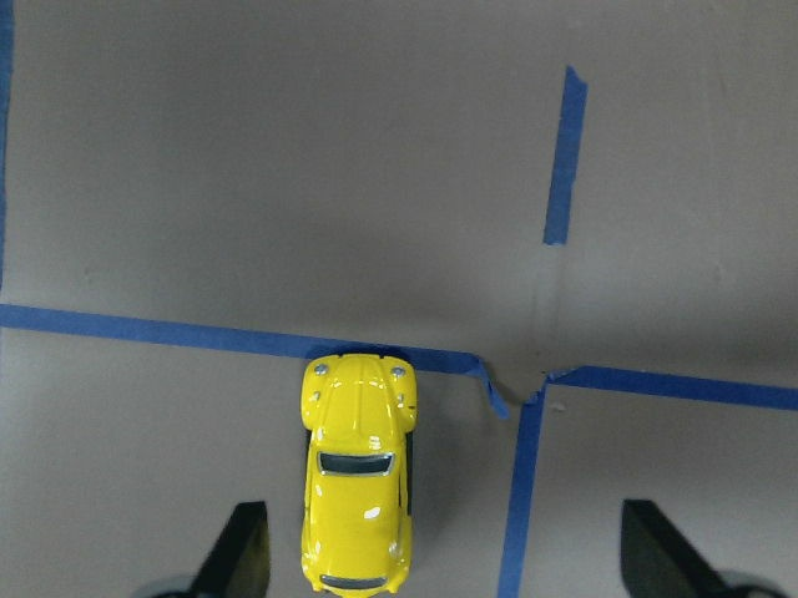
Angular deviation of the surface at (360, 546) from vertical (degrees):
87°
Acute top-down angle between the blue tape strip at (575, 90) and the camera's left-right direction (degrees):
84°
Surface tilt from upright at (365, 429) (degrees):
69°
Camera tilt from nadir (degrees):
6°
